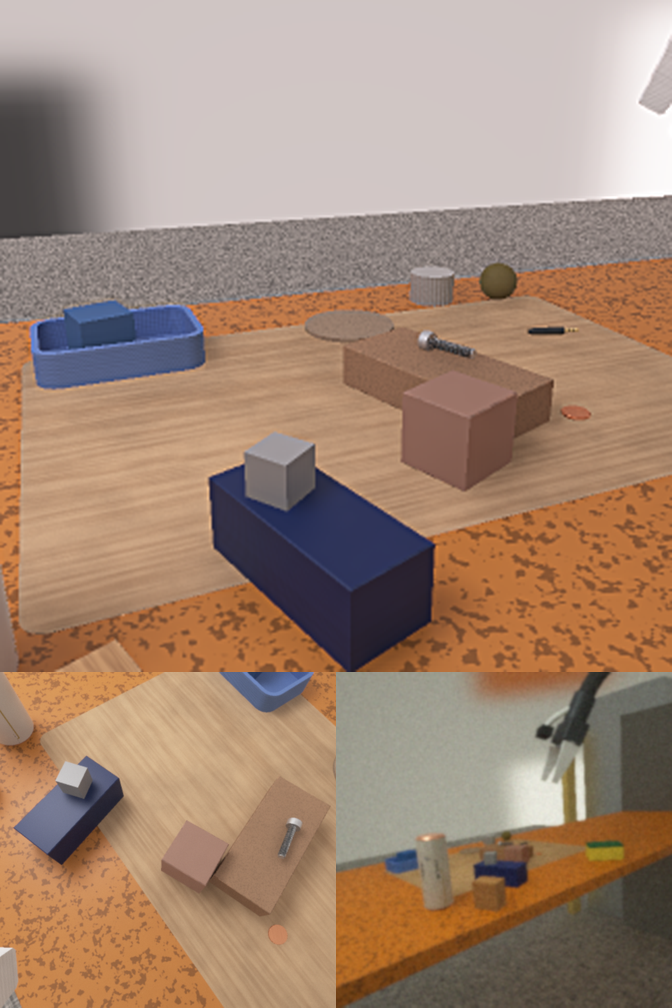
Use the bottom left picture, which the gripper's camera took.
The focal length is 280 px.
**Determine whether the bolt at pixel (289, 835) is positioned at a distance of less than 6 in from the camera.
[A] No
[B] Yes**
[A]

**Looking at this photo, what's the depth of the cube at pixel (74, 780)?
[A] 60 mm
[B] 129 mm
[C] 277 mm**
[C]

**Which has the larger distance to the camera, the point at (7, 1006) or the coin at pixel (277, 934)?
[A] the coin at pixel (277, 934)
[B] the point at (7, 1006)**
[B]

